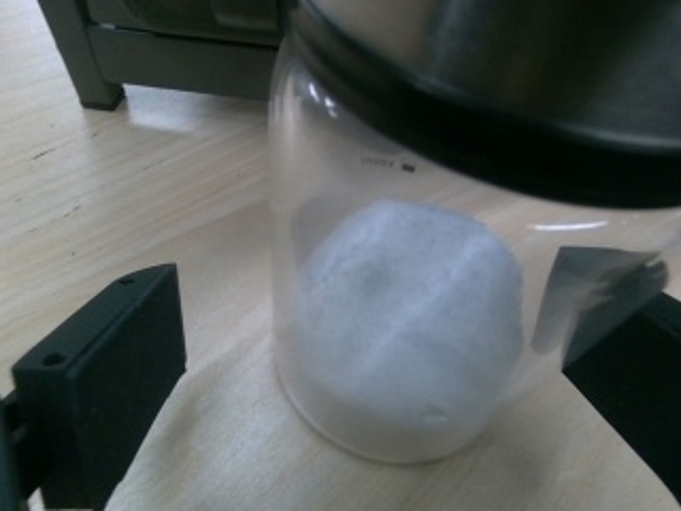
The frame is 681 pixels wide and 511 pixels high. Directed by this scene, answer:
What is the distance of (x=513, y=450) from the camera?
0.098m

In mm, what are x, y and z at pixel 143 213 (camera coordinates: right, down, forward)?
(-54, -11, 124)

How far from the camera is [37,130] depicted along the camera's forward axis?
0.456ft

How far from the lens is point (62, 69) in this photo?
16.0 cm

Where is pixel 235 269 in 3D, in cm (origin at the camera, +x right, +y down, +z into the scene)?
(-2.7, 0.4, 11.7)

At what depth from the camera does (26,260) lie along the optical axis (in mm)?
111

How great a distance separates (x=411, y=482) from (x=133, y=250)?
0.086 meters

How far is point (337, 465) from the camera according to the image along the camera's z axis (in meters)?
0.091

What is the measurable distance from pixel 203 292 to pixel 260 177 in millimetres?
44

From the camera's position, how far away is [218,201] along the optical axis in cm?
13.0

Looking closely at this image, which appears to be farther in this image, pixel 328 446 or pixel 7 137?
pixel 7 137

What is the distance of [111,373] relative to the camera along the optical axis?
63mm

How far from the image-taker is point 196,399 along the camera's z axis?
0.315 feet

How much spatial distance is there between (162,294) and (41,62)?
5.42 inches

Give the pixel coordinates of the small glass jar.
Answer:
[407, 320]

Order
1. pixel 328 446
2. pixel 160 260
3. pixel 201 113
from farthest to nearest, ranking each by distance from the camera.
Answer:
pixel 201 113, pixel 160 260, pixel 328 446

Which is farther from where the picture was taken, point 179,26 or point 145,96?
point 145,96
